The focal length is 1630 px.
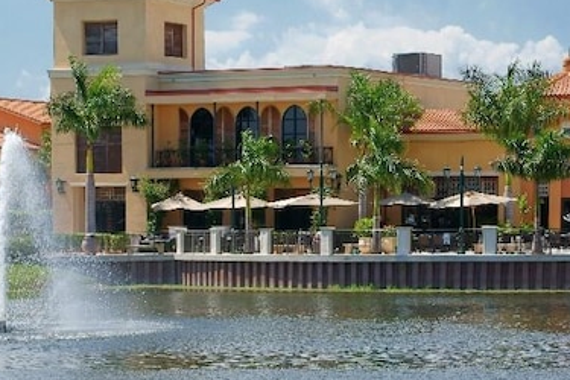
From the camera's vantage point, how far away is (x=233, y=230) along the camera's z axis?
221 feet

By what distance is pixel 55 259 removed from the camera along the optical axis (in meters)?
68.5

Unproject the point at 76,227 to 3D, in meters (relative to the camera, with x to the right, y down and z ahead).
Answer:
(-9.79, 1.75, 76.55)

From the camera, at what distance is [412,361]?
41.8 metres

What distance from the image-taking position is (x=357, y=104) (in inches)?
2755

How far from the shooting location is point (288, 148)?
73405 mm

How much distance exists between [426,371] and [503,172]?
28.9 m

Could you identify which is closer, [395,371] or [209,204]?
[395,371]

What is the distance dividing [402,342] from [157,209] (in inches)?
1106

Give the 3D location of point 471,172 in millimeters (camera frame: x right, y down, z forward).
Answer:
(8308, -779, 72945)

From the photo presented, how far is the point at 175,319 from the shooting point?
52619 millimetres

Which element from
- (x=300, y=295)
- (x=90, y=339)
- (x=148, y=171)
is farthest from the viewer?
(x=148, y=171)

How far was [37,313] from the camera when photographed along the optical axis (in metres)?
55.2

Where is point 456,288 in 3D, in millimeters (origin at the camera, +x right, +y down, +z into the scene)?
(6495, 3709, 62116)

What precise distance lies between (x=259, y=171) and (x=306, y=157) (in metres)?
5.16

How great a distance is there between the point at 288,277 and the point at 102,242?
893 cm

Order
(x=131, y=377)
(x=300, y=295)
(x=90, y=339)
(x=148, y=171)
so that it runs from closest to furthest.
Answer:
(x=131, y=377)
(x=90, y=339)
(x=300, y=295)
(x=148, y=171)

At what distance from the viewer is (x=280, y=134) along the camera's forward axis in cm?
7445

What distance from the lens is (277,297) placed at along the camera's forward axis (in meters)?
61.4

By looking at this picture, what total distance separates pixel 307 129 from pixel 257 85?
3.07 metres

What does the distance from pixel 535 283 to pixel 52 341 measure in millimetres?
22331

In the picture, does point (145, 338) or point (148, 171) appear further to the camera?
point (148, 171)
